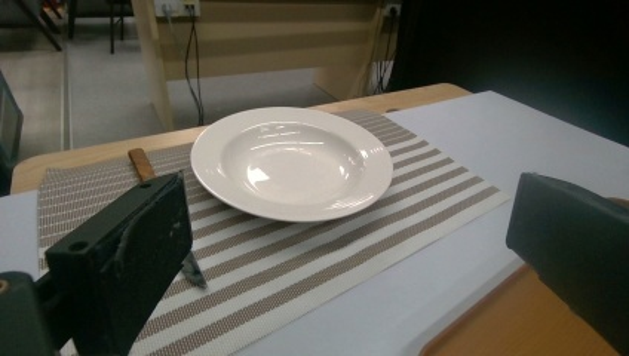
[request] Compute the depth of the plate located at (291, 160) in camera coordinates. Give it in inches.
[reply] 14.8 inches
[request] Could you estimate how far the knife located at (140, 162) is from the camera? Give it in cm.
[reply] 34.1 centimeters
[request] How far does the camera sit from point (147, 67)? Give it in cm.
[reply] 163.2 centimeters
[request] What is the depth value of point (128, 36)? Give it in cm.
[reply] 284.5 centimeters
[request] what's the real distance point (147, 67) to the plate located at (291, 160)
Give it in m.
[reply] 1.598 meters
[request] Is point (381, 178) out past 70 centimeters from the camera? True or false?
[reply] false
